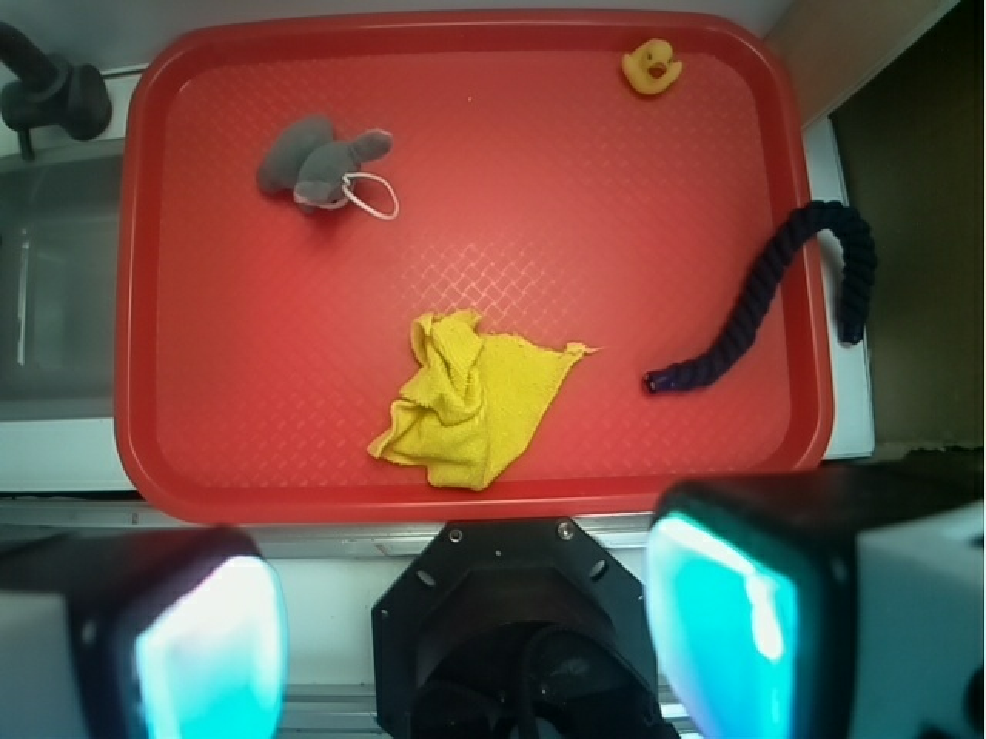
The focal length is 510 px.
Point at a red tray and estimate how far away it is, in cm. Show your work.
Pixel: (464, 493)
Endpoints: (119, 272), (819, 261)
Span in the image = √((819 - 119)² + (272 - 261)²) = 700 px
Actual span ≈ 41.1 cm
Depth = focal length · actual span / span in the image = 510 · 41.1 / 700 = 29.9 cm
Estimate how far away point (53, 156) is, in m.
0.314
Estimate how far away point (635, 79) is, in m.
0.304
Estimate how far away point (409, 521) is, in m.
0.283
